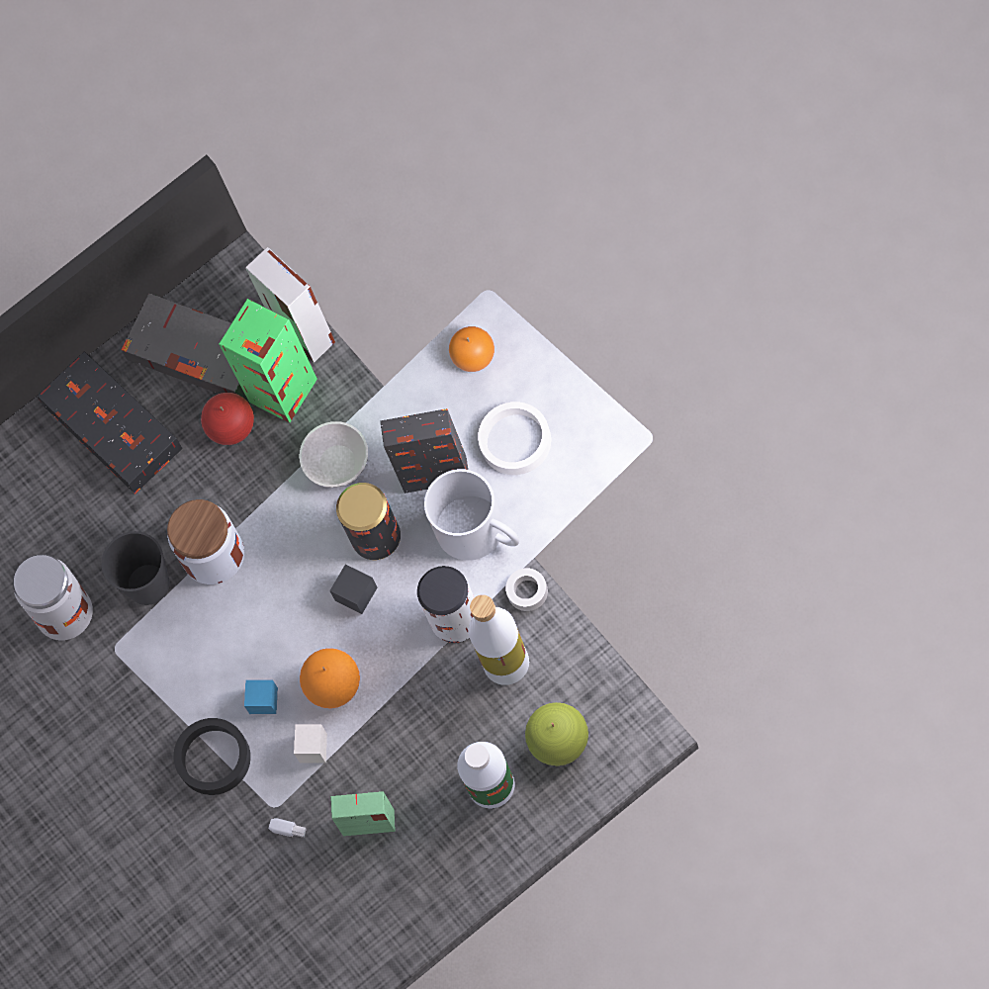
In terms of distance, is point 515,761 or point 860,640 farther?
point 860,640

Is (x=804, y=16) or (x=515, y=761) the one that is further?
(x=804, y=16)

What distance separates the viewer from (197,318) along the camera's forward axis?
509.9 centimetres

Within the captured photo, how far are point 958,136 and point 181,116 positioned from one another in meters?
1.28

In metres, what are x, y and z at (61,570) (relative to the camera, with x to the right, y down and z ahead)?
(-0.554, 0.097, 4.889)

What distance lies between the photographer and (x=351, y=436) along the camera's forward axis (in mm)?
5032

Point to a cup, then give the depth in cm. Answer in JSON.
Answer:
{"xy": [136, 567], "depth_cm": 501.9}

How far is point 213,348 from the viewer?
5.08 metres

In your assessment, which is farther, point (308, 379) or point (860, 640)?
point (860, 640)

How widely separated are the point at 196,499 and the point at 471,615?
0.39 m

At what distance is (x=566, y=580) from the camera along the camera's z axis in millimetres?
5936

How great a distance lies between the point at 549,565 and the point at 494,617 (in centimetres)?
123.7

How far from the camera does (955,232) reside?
6.05 meters

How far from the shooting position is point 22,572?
4.89 m

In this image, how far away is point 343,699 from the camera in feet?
16.01

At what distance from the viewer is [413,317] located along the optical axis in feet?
20.09

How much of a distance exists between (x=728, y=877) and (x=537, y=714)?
39.95 inches

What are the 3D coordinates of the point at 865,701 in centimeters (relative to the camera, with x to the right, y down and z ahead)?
(56.5, 31.5, 580.5)
